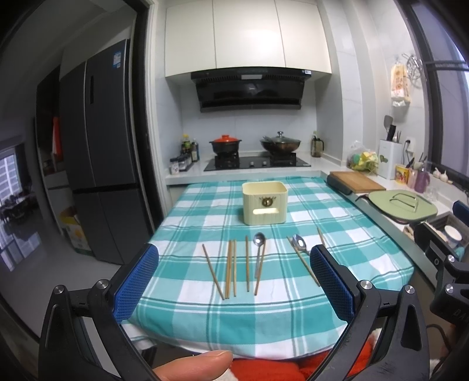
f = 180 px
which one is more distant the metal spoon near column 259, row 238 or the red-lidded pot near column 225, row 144 red-lidded pot
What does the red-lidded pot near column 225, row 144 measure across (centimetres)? 19.8
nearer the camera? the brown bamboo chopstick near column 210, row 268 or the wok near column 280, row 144 brown bamboo chopstick
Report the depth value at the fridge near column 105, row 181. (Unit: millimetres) 1094
